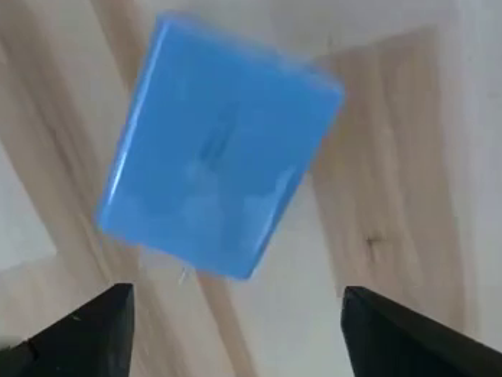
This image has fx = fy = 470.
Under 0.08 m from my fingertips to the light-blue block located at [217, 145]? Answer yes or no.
Yes
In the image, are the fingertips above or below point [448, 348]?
Above
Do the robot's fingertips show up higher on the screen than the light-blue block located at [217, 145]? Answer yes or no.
No
